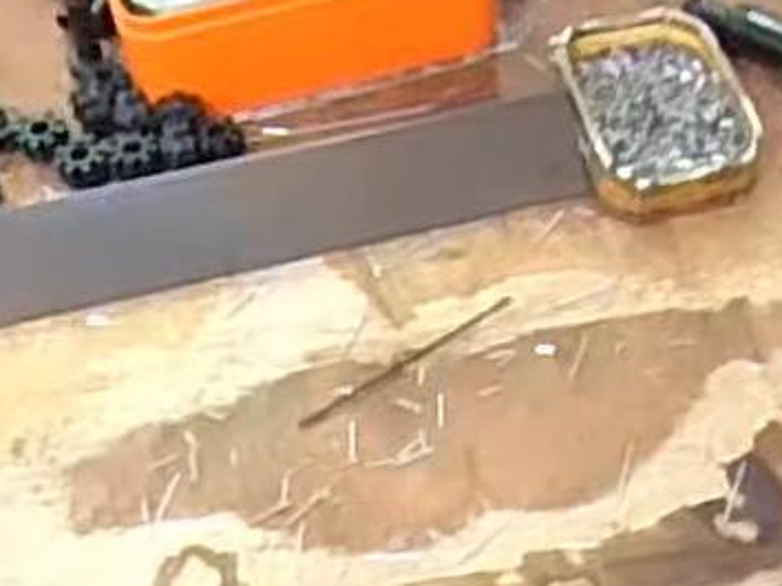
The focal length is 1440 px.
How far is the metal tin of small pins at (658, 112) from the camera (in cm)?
52.9
